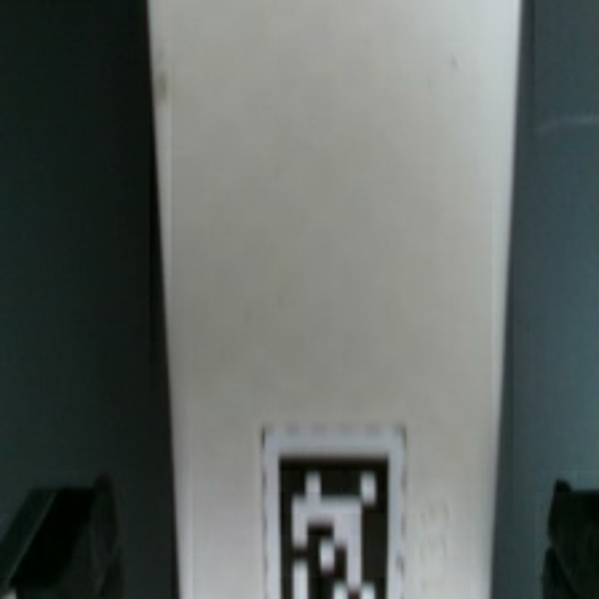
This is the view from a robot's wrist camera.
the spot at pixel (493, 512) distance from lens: 0.08 metres
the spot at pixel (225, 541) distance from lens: 0.08 metres
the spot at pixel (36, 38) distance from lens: 0.10 metres
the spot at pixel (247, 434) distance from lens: 0.08 metres
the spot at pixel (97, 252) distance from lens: 0.10 metres
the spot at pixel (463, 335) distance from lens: 0.07 metres
